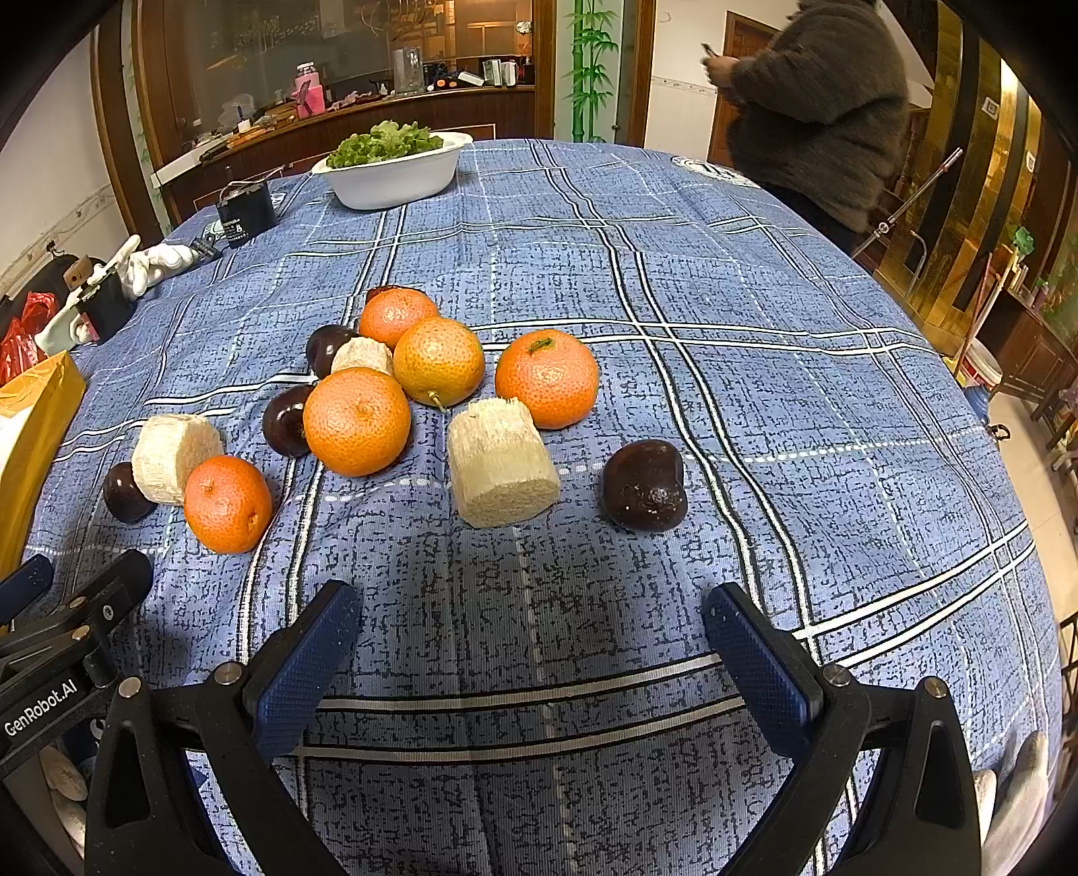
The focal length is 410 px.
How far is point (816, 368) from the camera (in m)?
0.17
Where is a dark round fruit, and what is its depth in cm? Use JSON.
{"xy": [641, 490], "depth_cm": 11.2}
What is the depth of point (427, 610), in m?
0.11
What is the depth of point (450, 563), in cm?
11.8
